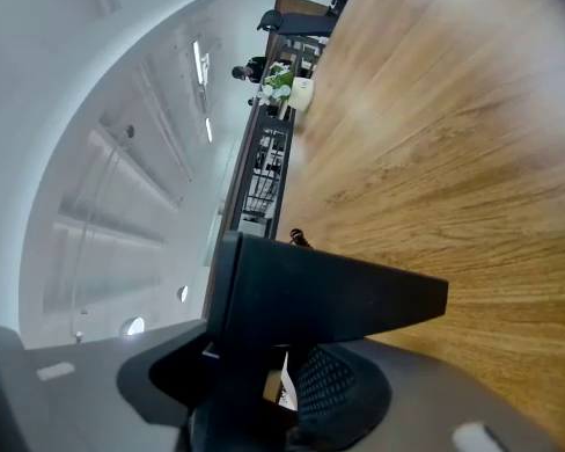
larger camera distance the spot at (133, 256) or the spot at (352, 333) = spot at (133, 256)
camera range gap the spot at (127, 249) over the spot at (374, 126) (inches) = 115.9
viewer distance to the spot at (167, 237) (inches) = 188.8
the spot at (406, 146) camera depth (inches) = 6.4
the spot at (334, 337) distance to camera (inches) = 2.7
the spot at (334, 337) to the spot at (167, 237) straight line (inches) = 235.2
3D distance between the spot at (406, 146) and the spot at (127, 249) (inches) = 191.0
